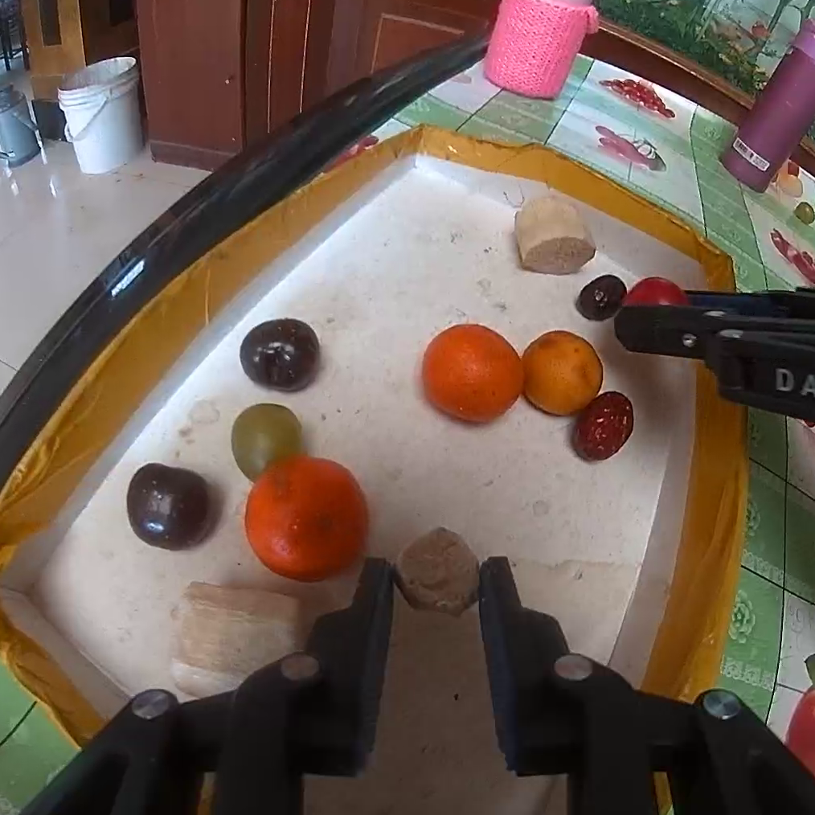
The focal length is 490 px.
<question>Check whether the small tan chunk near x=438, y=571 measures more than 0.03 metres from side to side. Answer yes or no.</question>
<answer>no</answer>
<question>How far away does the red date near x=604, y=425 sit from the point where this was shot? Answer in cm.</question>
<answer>17.3 centimetres</answer>
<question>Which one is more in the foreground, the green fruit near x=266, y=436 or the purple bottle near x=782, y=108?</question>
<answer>the green fruit</answer>
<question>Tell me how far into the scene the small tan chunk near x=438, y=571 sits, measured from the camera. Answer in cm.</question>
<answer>11.6 centimetres</answer>
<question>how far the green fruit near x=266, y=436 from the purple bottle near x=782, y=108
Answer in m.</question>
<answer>0.542 metres</answer>
